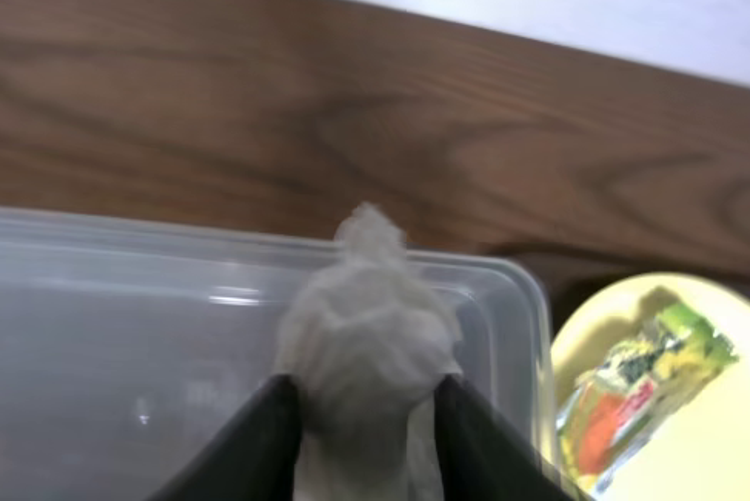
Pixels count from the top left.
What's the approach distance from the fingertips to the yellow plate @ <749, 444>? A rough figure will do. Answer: 13 centimeters
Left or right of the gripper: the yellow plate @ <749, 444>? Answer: right
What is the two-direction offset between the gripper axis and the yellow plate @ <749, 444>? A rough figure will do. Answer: right 22 centimeters, then down 17 centimeters
